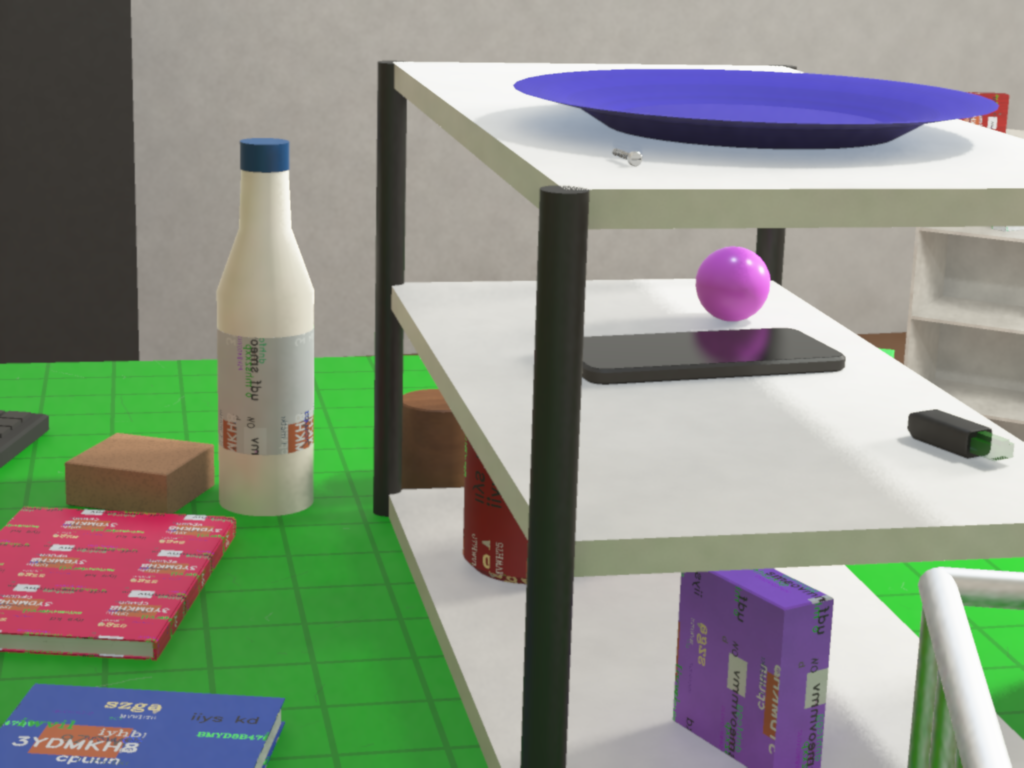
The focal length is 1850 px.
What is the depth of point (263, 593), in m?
1.04
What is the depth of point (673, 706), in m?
0.86
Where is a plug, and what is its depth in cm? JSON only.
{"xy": [958, 435], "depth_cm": 81.7}
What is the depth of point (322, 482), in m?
1.23
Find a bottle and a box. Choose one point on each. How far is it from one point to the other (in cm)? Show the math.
Bottle: at (265, 348), depth ≈ 113.2 cm
Box: at (754, 665), depth ≈ 80.3 cm
Difference in the image plane ≈ 29.3 cm
Depth difference = 113.2 − 80.3 = 32.9 cm
Distance = √(difference in the image plane² + depth difference²) = √(29.3² + 32.9²) = 44.1 cm
